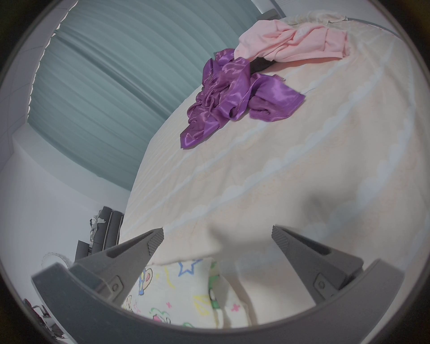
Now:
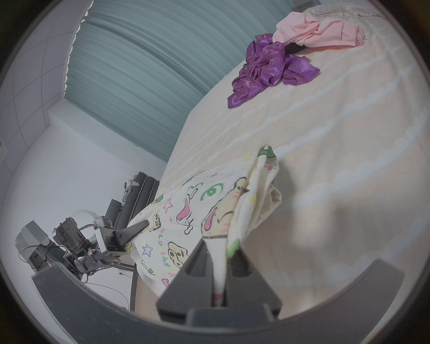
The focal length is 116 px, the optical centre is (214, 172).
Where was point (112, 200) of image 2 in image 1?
[79, 242]
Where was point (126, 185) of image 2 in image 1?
[92, 223]
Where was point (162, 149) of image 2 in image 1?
[127, 179]
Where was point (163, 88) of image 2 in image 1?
[122, 114]
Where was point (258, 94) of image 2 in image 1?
[216, 133]
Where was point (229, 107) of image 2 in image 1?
[182, 147]
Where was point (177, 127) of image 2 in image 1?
[139, 155]
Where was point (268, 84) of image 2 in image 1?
[228, 117]
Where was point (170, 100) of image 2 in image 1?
[130, 127]
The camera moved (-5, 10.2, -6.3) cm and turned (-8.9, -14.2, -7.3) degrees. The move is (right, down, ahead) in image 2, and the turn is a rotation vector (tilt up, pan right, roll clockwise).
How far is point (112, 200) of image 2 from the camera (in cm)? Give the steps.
In image 1: (79, 242)
Lens distortion: too large to triangulate
Estimated depth ≈ 133.2 cm
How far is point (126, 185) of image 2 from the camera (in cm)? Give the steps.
In image 1: (92, 223)
Lens distortion: too large to triangulate
Estimated depth ≈ 176.8 cm
